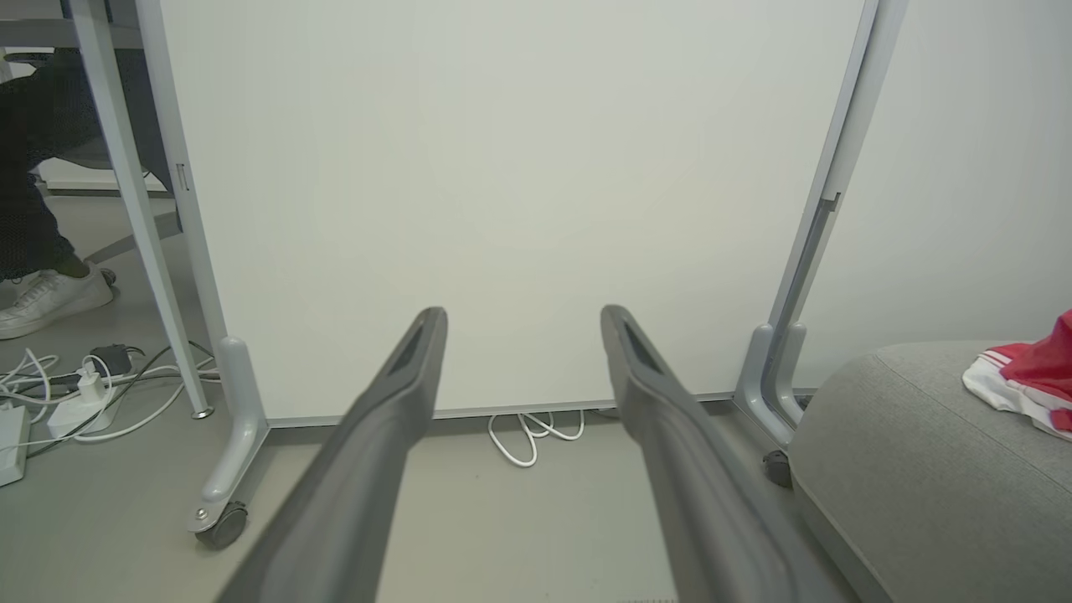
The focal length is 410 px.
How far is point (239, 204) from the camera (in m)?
0.576
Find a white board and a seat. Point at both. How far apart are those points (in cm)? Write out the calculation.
White board: at (512, 162), depth ≈ 61.4 cm
Seat: at (932, 480), depth ≈ 42.5 cm
Offset in the image plane ≈ 61.2 cm
Depth offset = 61.4 − 42.5 = 18.9 cm
Total distance = √(offset in the image plane² + depth offset²) = √(61.2² + 18.9²) = 64.1 cm
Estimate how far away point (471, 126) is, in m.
0.585
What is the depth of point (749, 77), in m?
0.619
